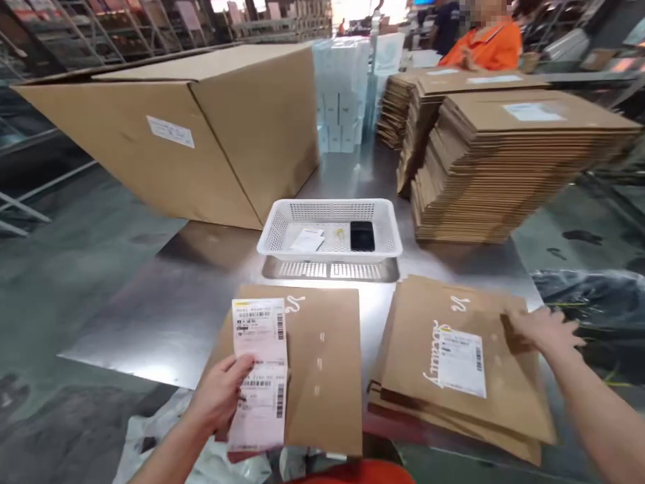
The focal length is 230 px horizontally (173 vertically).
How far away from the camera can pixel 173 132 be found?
51.4cm

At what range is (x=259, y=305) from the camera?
34.7cm

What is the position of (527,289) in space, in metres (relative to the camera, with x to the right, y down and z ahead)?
(0.569, 0.175, 0.639)

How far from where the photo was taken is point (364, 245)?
76.2 cm

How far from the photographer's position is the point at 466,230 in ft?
2.318

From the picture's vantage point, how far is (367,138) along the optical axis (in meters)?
1.537

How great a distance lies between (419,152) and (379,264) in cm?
50.3

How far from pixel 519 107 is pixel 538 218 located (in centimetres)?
189.4

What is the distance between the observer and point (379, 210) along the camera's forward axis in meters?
0.768

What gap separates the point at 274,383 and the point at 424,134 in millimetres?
912

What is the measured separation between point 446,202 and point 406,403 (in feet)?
1.939

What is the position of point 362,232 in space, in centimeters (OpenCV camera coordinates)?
(14.0, -4.3, 80.6)

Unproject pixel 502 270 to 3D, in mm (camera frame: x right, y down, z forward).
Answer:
(529, 111, 676)

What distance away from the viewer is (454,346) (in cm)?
45.2

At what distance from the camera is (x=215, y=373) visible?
31.7 cm

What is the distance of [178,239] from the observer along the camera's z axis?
90.2cm
